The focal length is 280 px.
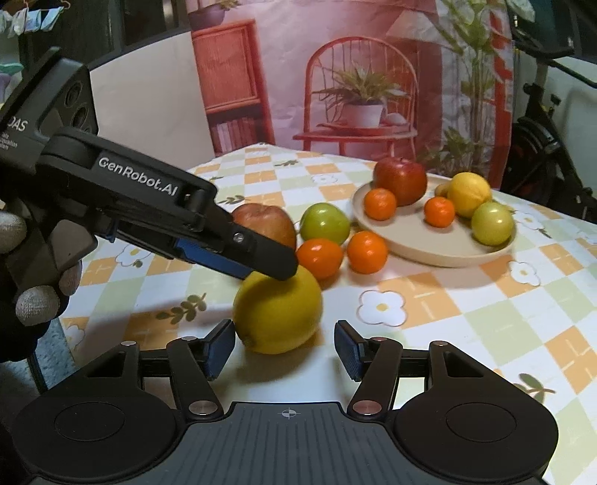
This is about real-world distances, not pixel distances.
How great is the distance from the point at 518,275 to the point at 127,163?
1.036 feet

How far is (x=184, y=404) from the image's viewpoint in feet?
0.189

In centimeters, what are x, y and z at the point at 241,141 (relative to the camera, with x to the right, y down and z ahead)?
(-15.7, -40.8, 88.3)

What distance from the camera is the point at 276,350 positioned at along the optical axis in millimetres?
163

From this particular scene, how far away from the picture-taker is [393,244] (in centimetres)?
23.5

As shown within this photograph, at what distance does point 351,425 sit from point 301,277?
11.6 cm

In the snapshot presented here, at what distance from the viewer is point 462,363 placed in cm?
7.1

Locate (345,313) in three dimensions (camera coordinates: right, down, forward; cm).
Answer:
(4.4, 3.9, 20.6)

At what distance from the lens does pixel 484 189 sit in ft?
0.818

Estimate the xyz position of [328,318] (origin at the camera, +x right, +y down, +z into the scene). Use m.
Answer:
(0.030, 0.042, 0.205)

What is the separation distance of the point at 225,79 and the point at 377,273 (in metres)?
0.835

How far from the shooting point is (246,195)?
1.339ft

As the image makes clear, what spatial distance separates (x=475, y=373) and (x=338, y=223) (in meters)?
0.200

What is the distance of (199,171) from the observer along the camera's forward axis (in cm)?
55.4

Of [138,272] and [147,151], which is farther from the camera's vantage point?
[147,151]

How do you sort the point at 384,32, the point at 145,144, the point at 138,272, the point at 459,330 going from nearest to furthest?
the point at 459,330 < the point at 138,272 < the point at 384,32 < the point at 145,144

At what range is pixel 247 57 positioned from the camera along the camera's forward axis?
0.709 metres

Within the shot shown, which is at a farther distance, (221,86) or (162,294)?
(221,86)

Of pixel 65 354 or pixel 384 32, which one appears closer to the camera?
pixel 65 354

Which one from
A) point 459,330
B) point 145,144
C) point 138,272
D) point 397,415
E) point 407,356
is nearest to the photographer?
point 397,415

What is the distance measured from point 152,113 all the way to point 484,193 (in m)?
1.307

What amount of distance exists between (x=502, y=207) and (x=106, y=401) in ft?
1.085

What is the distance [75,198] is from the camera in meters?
0.103
